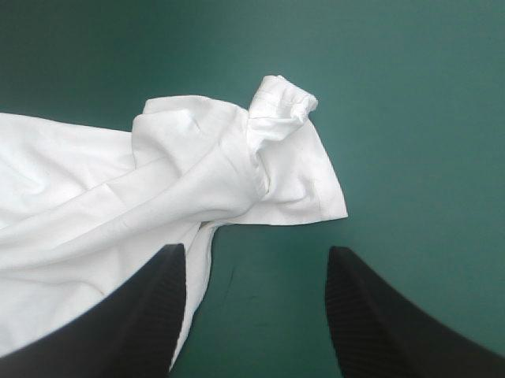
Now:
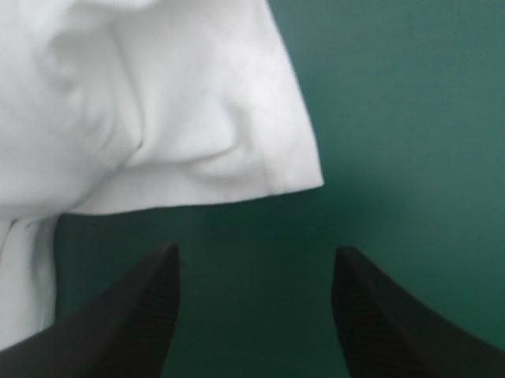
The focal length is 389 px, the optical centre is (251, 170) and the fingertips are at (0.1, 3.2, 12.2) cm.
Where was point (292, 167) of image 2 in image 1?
[332, 207]
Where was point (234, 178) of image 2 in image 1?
[305, 211]
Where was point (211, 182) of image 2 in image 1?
[293, 213]
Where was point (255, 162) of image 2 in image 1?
[315, 203]
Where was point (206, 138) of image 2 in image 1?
[292, 192]
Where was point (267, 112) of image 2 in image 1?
[320, 181]
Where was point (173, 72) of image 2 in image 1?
[279, 161]
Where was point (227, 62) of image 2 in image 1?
[301, 160]
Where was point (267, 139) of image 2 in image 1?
[321, 193]
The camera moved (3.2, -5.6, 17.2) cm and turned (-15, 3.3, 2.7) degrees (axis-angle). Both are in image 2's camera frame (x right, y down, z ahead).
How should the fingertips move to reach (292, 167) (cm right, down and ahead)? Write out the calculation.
Match in image 1: (332, 207)
Lens distortion: small
Corrected for the turn = (332, 207) rotated by (15, -3.3, -2.7) degrees = (309, 101)
Parallax in y = 101 - 167 = -66 px
Pixels from centre = 101 - 170 = -69 px
Depth = (focal length * move down - pixels from centre * move ahead) / parallax = (389 * (-5.6) - (-69) * 17.2) / (-66) = (-2178.4 - (-1186.8)) / (-66) = -991.6 / (-66) = 15.0 cm
Right of the camera = (x - centre x) * depth / focal length = (292 - 251) * 15.0 / 389 = 1.6 cm
Down from the camera = (y - centre y) * depth / focal length = (167 - 170) * 15.0 / 389 = -0.1 cm
Offset = (right, down, depth) - fingertips = (1.6, -0.1, 15.0) - (0.1, 3.2, 12.2) = (1.5, -3.3, 2.8) cm
Would closing now pinch that exact spot? no
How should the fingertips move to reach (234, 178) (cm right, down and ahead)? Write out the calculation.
Match in image 1: (305, 211)
Lens distortion: small
Corrected for the turn = (305, 211) rotated by (15, -3.3, -2.7) degrees = (282, 106)
Parallax in y = 106 - 178 = -72 px
Pixels from centre = 106 - 170 = -64 px
Depth = (focal length * move down - pixels from centre * move ahead) / parallax = (389 * (-5.6) - (-64) * 17.2) / (-72) = (-2178.4 - (-1100.8)) / (-72) = -1077.6 / (-72) = 15.0 cm
Right of the camera = (x - centre x) * depth / focal length = (234 - 251) * 15.0 / 389 = -0.7 cm
Down from the camera = (y - centre y) * depth / focal length = (178 - 170) * 15.0 / 389 = 0.3 cm
Offset = (right, down, depth) - fingertips = (-0.7, 0.3, 15.0) - (0.1, 3.2, 12.2) = (-0.8, -2.9, 2.8) cm
Would closing now pinch that exact spot? no
